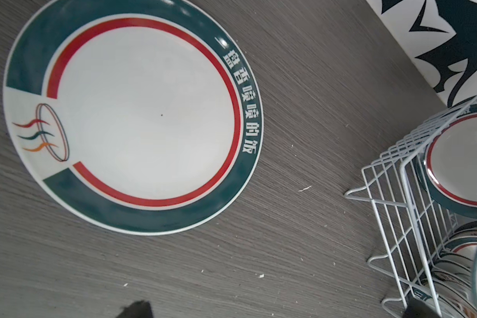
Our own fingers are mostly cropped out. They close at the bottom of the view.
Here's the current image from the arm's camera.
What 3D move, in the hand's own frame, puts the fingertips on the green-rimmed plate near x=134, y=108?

11.4 centimetres to the left, 3.4 centimetres up, 15.2 centimetres forward

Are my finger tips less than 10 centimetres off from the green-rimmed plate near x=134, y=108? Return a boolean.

False

